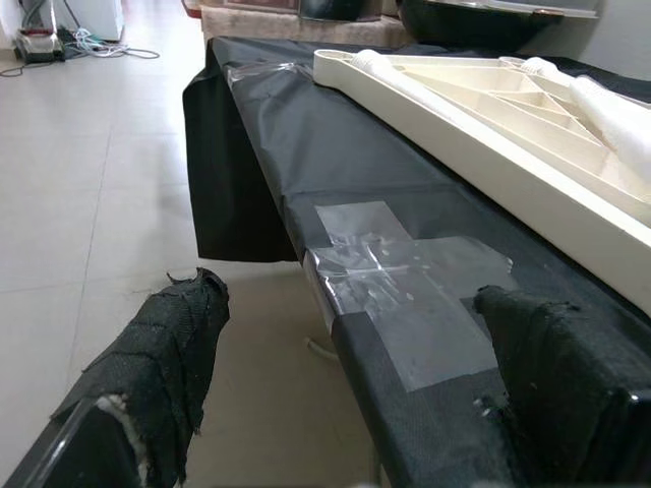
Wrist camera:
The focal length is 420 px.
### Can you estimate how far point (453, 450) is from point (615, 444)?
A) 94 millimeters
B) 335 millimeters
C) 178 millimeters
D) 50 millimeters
A) 94 millimeters

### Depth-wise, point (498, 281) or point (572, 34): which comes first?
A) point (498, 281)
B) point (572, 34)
A) point (498, 281)

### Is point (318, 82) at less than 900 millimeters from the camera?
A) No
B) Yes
B) Yes

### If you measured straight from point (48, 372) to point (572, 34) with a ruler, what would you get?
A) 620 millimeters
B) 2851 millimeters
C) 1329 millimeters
C) 1329 millimeters

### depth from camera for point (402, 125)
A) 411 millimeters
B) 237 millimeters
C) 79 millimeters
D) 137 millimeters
A) 411 millimeters

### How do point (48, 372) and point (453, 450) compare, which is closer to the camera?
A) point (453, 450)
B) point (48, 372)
A) point (453, 450)

